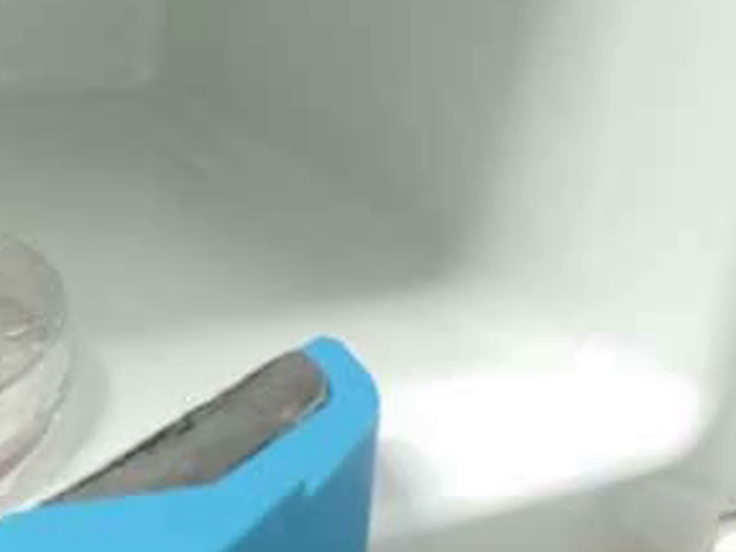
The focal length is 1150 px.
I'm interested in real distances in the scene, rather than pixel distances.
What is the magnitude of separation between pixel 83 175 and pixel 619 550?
0.614 ft

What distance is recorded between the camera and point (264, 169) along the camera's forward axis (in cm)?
34.2

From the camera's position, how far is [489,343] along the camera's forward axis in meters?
0.250

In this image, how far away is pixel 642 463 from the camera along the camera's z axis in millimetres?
214

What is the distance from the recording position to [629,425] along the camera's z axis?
221 mm

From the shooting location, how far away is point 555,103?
0.244 m

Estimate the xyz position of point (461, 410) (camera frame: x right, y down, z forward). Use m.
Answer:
(0.017, 0.025, 0.224)

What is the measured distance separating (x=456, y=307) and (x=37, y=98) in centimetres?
20.1

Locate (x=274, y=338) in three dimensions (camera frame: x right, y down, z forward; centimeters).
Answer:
(-2.0, 1.3, 24.5)

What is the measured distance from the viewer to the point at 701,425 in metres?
0.217

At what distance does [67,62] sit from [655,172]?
0.250 m

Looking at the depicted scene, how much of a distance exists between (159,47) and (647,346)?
25.0 cm

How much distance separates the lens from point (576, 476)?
0.684ft

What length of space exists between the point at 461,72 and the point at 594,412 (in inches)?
3.52

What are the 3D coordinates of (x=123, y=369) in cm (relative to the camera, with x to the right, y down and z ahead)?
(-4.8, 1.9, 22.6)

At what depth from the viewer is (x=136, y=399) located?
8.47 inches

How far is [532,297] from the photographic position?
0.846 ft
